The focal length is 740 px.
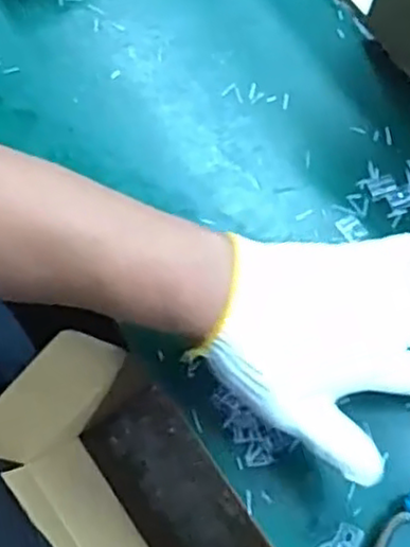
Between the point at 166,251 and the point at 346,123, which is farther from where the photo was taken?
the point at 346,123

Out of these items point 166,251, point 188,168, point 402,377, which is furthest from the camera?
point 188,168

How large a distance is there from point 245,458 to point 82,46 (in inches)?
13.18

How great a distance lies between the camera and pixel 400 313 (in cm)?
46.8

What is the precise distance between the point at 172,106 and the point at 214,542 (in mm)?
370

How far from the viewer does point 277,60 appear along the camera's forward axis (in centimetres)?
58.0

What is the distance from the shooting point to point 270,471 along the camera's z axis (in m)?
0.482

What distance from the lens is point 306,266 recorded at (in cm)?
45.9

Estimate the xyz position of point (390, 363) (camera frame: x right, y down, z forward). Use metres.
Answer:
(0.115, 0.055, 0.457)

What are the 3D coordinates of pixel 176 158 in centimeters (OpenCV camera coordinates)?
(-2.1, -8.6, 54.7)

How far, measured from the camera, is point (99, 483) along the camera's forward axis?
0.613m

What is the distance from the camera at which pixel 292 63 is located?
580 millimetres

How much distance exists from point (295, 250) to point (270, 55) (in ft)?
0.657

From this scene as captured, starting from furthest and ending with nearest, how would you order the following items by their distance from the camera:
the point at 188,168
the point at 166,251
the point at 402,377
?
the point at 188,168
the point at 402,377
the point at 166,251

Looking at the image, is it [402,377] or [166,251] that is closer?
[166,251]

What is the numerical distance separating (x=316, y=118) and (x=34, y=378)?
0.932 ft

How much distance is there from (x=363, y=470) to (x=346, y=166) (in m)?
0.230

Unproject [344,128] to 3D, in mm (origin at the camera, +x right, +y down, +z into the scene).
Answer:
(107, -111, 563)

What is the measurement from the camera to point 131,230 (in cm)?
40.1

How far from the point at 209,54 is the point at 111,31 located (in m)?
0.080

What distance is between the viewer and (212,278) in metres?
0.414

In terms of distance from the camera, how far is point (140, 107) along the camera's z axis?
56.6cm

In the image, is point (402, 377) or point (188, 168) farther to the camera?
point (188, 168)
